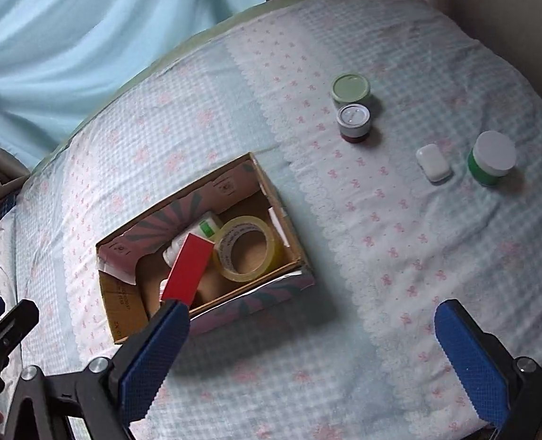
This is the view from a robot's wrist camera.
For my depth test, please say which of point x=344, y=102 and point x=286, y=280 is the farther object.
Point x=344, y=102.
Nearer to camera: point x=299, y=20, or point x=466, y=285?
Point x=466, y=285.
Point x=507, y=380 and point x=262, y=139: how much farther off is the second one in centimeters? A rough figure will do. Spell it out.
Forty-five centimetres.
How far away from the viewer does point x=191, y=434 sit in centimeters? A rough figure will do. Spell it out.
Thirty-eight centimetres.
